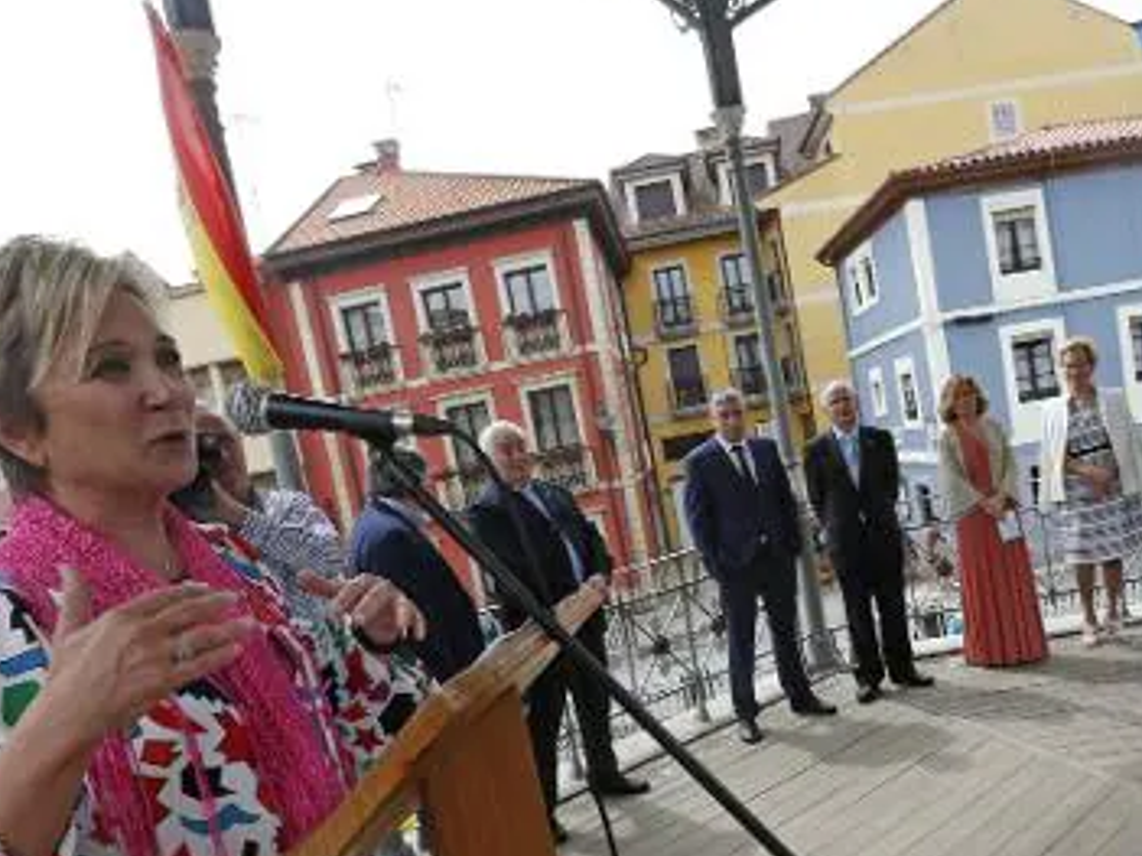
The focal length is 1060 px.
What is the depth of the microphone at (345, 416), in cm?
136.4
